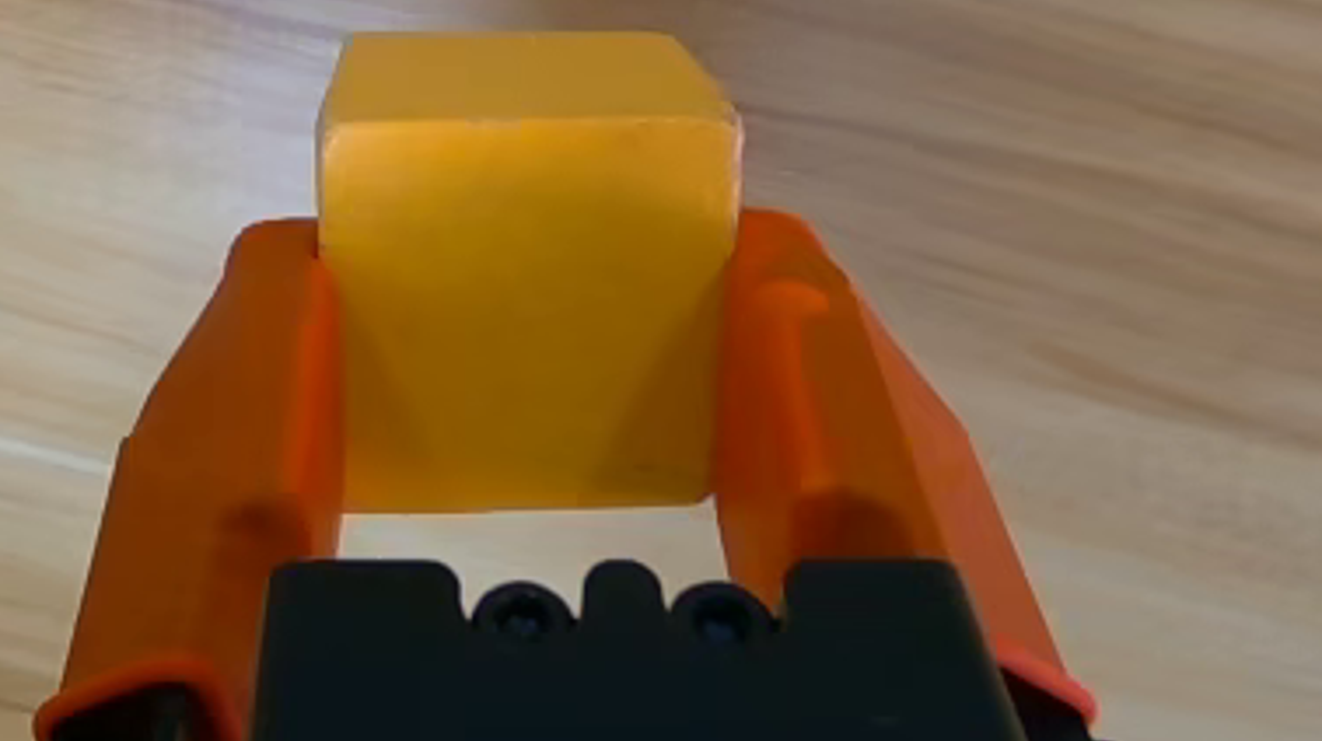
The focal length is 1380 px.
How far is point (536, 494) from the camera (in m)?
0.140
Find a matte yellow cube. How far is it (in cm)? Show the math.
Position in the image: (522, 190)
Edges: (333, 272), (722, 272)
Span in the image = 722 − 333 = 389 px
True span ≈ 3.7 cm
Depth = focal length × true span ÷ span in the image = 1380 × 3.7 ÷ 389 = 13.1 cm
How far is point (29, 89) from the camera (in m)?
0.257
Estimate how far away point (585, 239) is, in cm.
13.0
